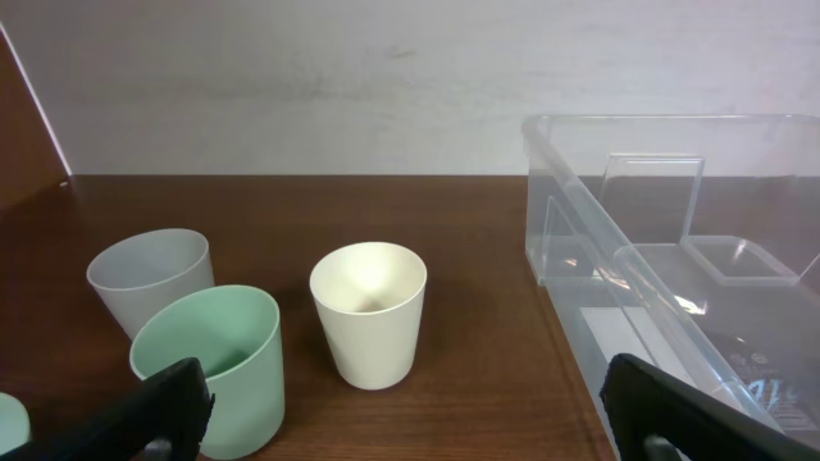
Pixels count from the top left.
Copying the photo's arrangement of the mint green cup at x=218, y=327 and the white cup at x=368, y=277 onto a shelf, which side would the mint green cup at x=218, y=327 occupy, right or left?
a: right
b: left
b
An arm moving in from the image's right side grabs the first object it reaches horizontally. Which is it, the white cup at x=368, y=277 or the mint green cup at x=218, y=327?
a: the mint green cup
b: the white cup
b
